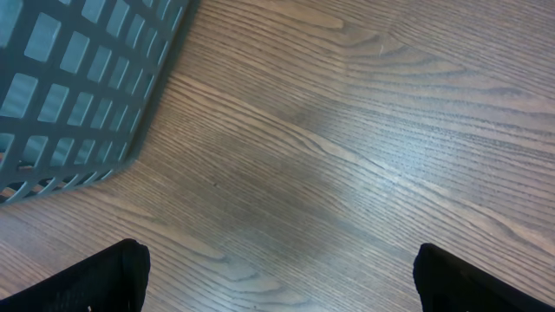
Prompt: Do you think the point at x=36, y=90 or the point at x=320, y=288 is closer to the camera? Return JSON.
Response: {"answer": "point at x=36, y=90"}

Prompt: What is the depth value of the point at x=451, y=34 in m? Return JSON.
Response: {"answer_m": 0.29}

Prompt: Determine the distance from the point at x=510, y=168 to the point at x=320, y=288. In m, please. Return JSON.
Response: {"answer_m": 0.22}

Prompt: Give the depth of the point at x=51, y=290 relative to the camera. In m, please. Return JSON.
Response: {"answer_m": 0.06}

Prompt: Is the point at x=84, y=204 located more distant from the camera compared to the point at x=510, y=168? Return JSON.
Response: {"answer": true}

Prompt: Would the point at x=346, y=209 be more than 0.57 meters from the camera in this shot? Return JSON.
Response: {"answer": false}

